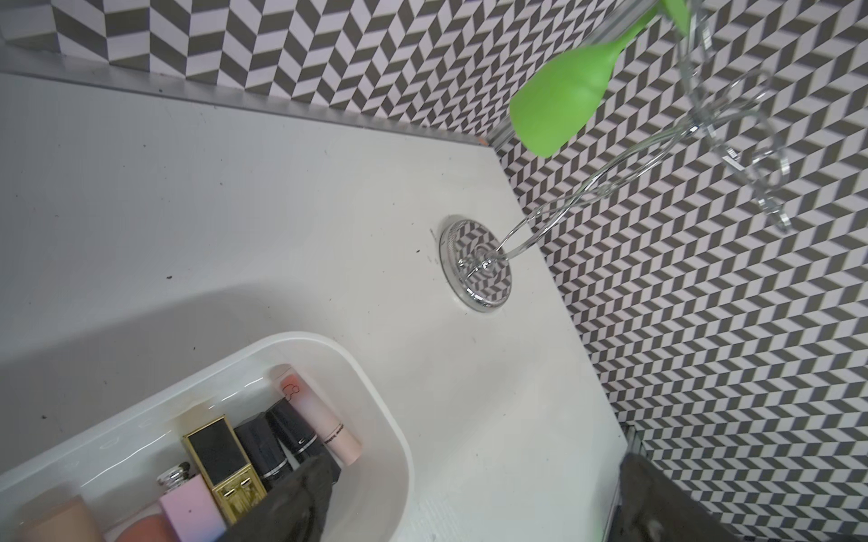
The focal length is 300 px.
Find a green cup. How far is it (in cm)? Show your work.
Location: (559, 109)
Endpoints: (562, 52), (603, 93)
Size in pixels = √((603 − 562)² + (93 − 52)²) = 58 px
True size ≈ 5.9 cm
Distance = focal length × true size ÷ size in pixels = 300 × 5.9 ÷ 58 = 30.5 cm
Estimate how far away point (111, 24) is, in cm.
23.8
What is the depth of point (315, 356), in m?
0.249
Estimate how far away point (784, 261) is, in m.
0.510
